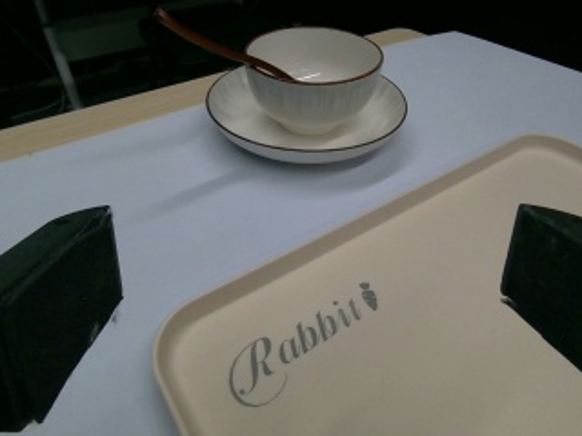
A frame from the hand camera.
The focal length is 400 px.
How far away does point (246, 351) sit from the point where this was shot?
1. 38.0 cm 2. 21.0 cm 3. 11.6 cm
2
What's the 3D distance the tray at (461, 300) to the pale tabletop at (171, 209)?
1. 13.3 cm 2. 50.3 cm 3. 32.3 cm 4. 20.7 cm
4
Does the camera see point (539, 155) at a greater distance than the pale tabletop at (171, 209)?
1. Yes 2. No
1
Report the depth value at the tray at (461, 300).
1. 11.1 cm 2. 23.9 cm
2
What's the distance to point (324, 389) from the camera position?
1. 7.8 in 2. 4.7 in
1
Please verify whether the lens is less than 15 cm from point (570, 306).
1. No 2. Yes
2
